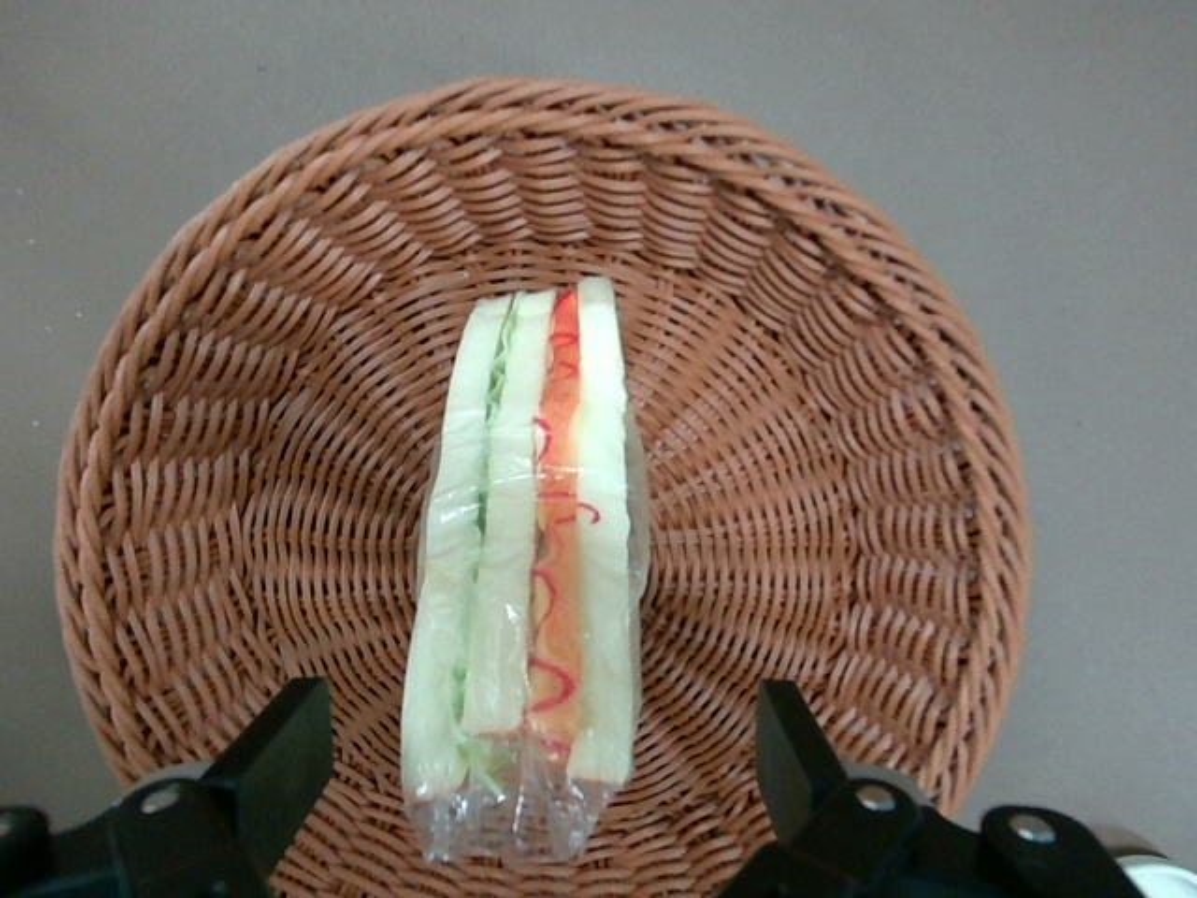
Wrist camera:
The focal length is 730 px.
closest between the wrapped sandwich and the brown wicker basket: wrapped sandwich
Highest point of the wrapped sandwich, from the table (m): 0.135
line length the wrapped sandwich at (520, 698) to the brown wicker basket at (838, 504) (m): 0.153
